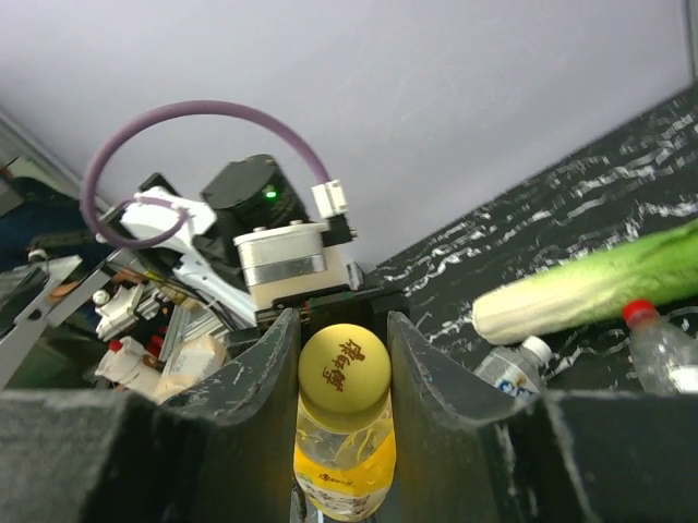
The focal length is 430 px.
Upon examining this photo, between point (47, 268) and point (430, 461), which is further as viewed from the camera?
point (47, 268)

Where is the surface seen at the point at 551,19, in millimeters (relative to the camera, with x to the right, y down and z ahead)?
(321, -400, 684)

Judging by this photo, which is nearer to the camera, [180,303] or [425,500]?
[425,500]

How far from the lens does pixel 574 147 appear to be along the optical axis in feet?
2.554

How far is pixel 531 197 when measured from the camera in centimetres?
75.0

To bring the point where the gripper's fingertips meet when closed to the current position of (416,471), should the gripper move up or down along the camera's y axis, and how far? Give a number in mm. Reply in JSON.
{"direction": "down", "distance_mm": 26}

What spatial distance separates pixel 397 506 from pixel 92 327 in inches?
57.17

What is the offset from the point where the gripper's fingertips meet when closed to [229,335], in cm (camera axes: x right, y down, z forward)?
(-7.0, 2.0, 9.7)

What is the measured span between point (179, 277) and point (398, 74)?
476 mm

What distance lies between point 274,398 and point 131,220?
46.8 centimetres

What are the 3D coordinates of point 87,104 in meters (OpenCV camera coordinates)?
(-0.428, -0.262, 0.681)

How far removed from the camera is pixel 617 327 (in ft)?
1.673

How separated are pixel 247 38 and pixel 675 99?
2.371 ft

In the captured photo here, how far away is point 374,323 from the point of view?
25.5cm

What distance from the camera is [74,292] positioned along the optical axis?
2.585 feet

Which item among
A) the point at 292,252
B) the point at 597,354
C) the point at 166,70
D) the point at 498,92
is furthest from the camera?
the point at 498,92

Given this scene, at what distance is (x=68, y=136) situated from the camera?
0.706 metres

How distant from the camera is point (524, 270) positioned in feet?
2.127

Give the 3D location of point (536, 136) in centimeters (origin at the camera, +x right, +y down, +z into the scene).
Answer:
(34.1, -24.1, 79.1)

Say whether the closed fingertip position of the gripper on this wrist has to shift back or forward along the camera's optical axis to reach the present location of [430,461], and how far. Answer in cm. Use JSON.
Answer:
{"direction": "back", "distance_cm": 7.1}

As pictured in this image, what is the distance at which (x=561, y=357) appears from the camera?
1.718 feet

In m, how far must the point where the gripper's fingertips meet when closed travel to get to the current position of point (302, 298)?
0.109

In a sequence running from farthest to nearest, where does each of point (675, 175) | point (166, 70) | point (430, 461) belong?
point (166, 70)
point (675, 175)
point (430, 461)

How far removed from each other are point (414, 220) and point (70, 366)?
8.873 feet

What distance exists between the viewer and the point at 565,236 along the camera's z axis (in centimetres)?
64.9

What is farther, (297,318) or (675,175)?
(675,175)

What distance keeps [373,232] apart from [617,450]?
0.841 metres
